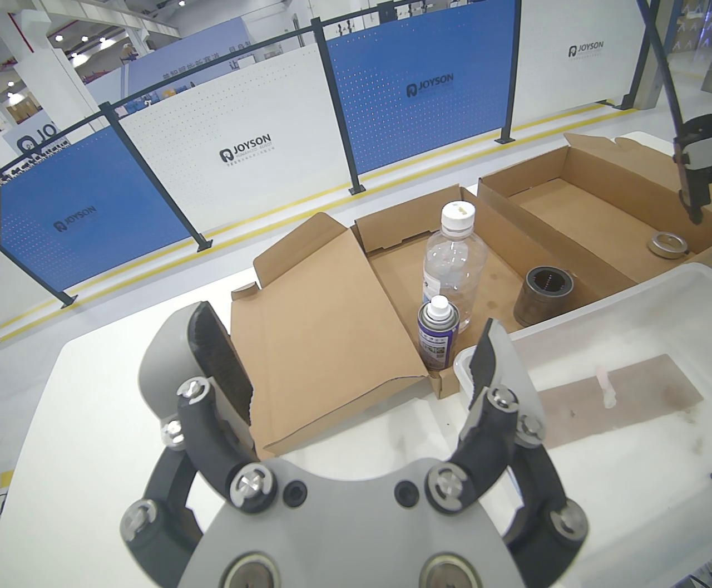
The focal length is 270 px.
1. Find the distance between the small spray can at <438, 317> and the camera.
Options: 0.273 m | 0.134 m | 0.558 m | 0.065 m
0.273 m
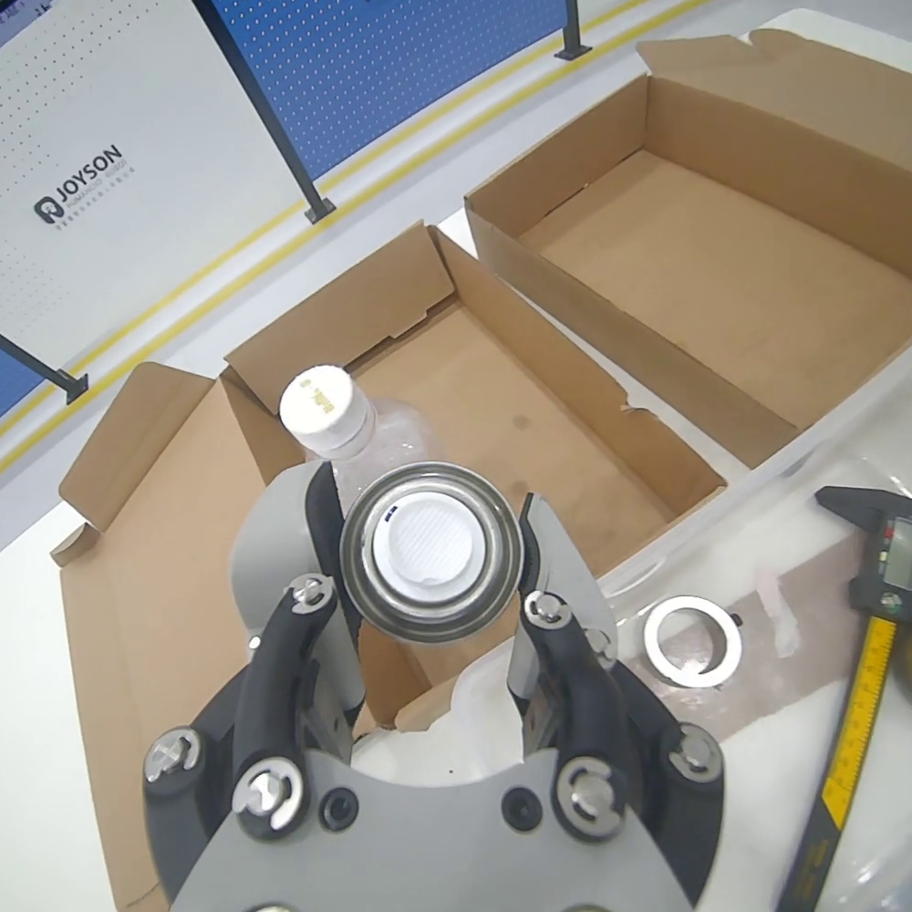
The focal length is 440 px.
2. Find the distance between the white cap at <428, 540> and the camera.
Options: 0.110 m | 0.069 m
0.110 m
